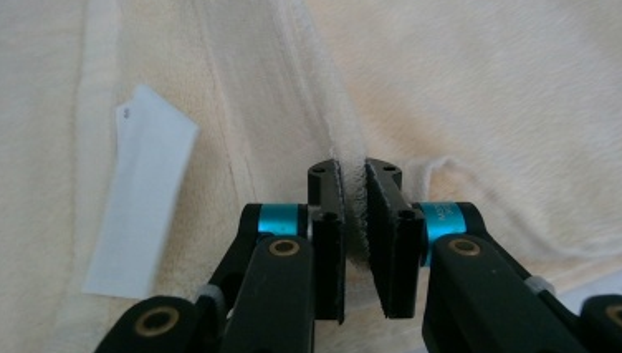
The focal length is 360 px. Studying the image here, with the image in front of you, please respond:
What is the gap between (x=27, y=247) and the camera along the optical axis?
0.396 feet

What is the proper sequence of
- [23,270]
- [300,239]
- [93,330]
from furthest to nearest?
[23,270]
[93,330]
[300,239]

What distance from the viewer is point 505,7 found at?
18.4cm

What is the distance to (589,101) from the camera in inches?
5.95

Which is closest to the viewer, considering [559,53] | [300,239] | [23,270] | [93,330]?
[300,239]

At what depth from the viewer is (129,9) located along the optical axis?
0.596ft

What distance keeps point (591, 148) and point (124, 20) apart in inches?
8.50

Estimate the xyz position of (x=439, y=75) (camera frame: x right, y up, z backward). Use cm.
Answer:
(5.7, 4.5, -16.0)

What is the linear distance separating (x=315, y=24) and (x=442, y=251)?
14.4 centimetres

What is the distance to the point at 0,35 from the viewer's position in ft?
0.57

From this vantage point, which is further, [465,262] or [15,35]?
[15,35]

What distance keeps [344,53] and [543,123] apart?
0.09 metres

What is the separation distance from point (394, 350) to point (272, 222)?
42 mm

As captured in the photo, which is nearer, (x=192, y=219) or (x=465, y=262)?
(x=465, y=262)

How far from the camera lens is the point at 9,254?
119 millimetres

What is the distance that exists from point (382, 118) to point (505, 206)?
56 millimetres

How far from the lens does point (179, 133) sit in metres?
0.13

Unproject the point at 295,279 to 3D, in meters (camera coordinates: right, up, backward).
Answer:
(-0.003, -0.017, -0.060)

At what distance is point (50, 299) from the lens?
4.45 inches

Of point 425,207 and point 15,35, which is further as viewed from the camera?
point 15,35

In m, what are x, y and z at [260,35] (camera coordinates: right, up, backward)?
(-0.023, 0.063, -0.162)

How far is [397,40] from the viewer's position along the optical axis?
17.2 centimetres
